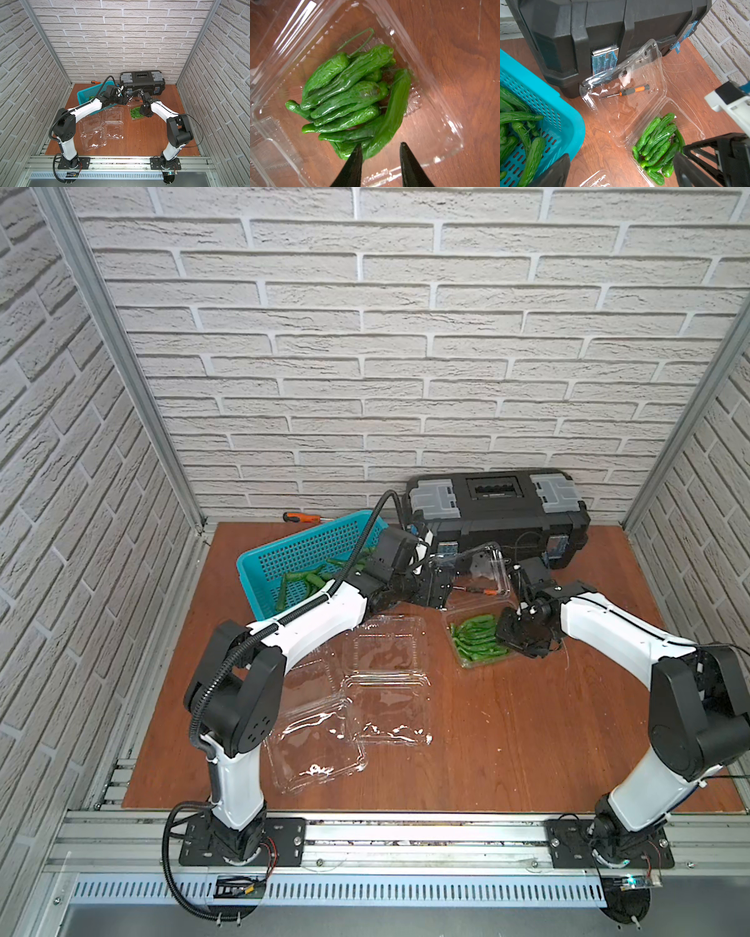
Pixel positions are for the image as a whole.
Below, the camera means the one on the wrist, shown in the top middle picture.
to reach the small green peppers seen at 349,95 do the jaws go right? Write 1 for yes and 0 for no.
0
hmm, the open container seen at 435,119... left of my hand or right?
Right.
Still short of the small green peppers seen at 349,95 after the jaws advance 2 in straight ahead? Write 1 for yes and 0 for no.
0
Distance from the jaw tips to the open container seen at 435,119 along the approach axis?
4.3 cm.
